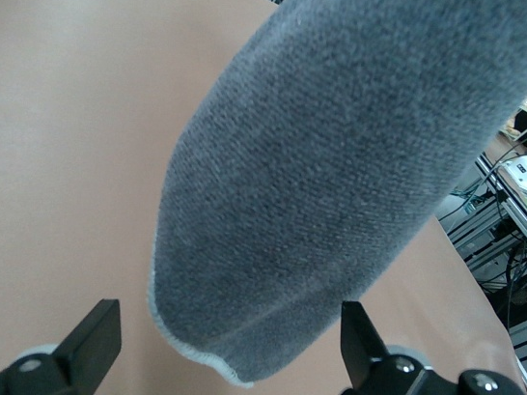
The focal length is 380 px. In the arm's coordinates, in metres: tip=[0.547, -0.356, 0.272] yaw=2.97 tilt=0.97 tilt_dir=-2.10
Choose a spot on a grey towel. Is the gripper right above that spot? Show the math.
Grey towel: at (335, 131)
Going straight down, the gripper lands at: (211, 330)
Gap right in the image ≈ 0.002 m
Gap up in the image ≈ 0.029 m
Image right, in the arm's axes = (cos(yaw), sin(yaw)) = (cos(2.97), sin(2.97)) = (-0.985, 0.171)
Image up, in the arm's axes = (-sin(yaw), cos(yaw)) = (-0.171, -0.985)
Move = gap right × image right + gap up × image up = 0.002 × (-0.985, 0.171) + 0.029 × (-0.171, -0.985) = (-0.007, -0.028) m
Target = tip + move = (0.547, -0.356) + (-0.007, -0.028) = (0.540, -0.384) m
Distance to move = √((-0.007)² + (-0.028)²) = 0.029 m
Lined up (within 0.02 m)? 0.029 ≥ 0.02, so no
